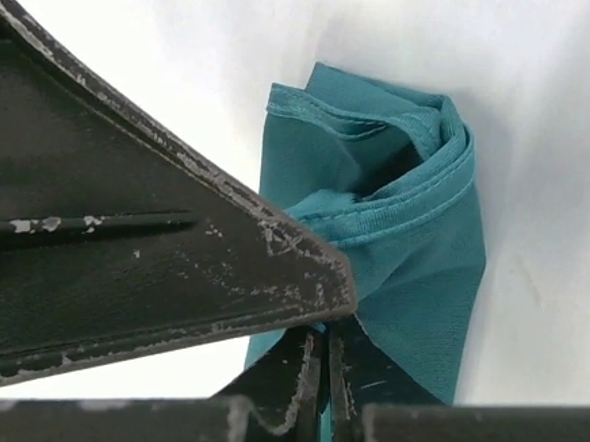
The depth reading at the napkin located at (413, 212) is 5.3 inches.
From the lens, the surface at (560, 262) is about 5.9 inches away.
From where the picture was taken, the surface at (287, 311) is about 4.3 inches away.
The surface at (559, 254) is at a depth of 5.9 inches.
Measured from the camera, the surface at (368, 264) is 5.2 inches away.
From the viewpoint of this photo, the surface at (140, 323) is 4.0 inches away.
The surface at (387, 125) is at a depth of 6.0 inches.
